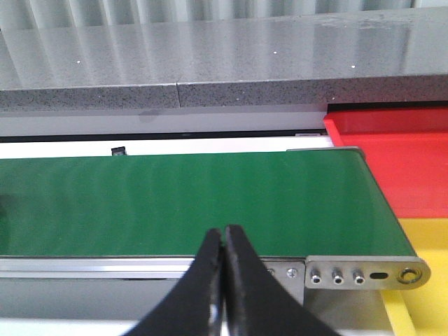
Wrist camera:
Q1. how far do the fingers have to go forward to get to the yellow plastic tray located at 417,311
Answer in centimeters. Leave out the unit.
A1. 11.3

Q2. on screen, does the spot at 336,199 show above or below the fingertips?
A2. above

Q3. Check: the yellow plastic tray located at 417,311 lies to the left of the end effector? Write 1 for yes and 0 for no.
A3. 0

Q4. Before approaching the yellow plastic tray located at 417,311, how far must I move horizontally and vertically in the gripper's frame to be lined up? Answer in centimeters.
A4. right: 14.7 and down: 13.3

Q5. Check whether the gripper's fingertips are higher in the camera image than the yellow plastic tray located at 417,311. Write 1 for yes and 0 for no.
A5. 1

